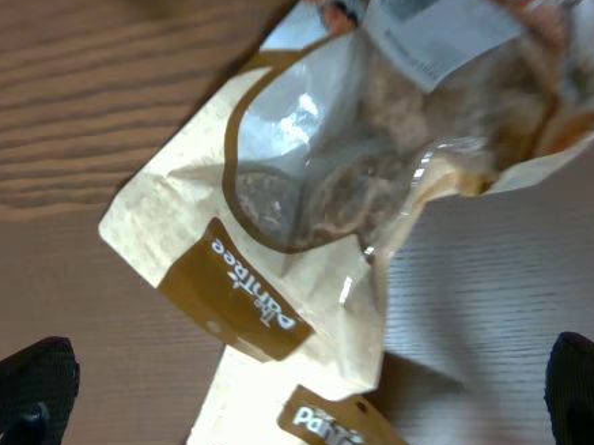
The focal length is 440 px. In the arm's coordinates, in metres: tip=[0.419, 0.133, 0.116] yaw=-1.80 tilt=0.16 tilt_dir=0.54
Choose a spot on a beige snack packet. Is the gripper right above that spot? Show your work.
Beige snack packet: at (431, 106)
Spot straight below the gripper: (307, 221)
Offset right in the picture: about 0.042 m
Offset up in the picture: about 0.047 m
Picture right, in the arm's axes = (cos(yaw), sin(yaw)) = (cos(-1.80), sin(-1.80)) = (-0.227, -0.974)
Picture up, in the arm's axes = (-sin(yaw), cos(yaw)) = (0.974, -0.227)
Move = offset right * picture right + offset up * picture up = 0.042 * (-0.227, -0.974) + 0.047 * (0.974, -0.227) = (0.036, -0.052) m
New position = tip + move = (0.419, 0.133) + (0.036, -0.052) = (0.455, 0.081) m
Length of the move = sqrt(0.036^2 + (-0.052)^2) = 0.063 m
Lined up (within 0.02 m)? 0.063 >= 0.02, so no
